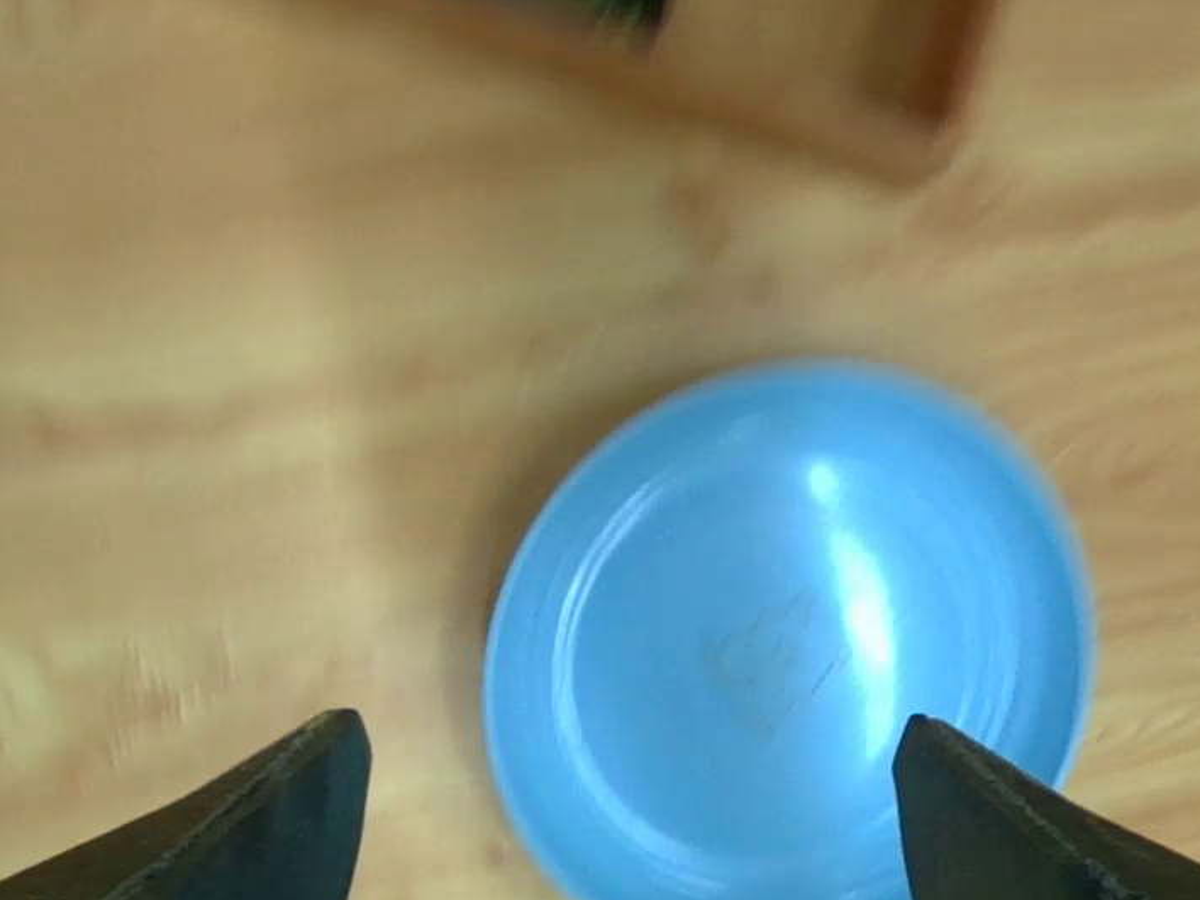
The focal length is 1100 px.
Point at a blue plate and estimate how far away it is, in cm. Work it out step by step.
Position in the image: (799, 578)
Edges: (560, 888), (1004, 434)
Size in the image = sqrt((1004 - 560)^2 + (888 - 434)^2) = 635 px
Real size: about 20.4 cm
Distance from the camera = focal length * real size / size in the image = 1100 * 20.4 / 635 = 35.3 cm
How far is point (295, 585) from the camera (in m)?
0.35
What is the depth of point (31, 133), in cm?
31.5
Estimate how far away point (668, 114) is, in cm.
32.5
